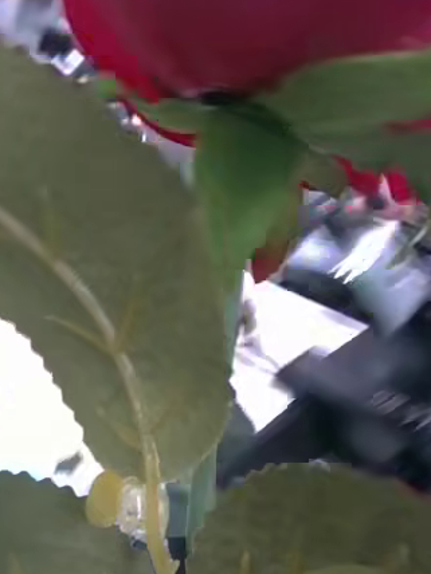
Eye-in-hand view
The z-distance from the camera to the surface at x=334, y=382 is 23.7 centimeters.
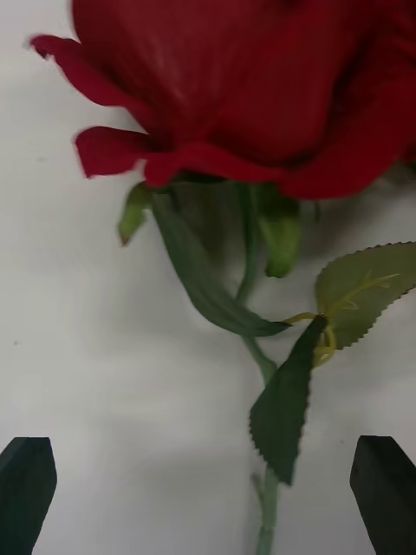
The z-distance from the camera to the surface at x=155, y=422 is 14.3 centimeters.
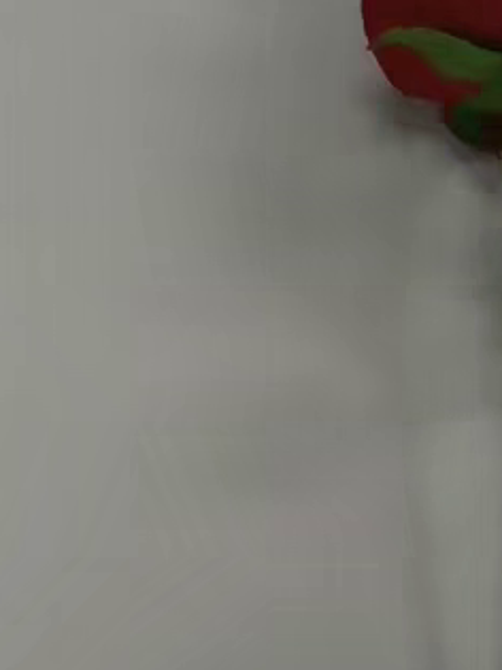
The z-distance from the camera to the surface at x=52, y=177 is 23.5 centimeters.
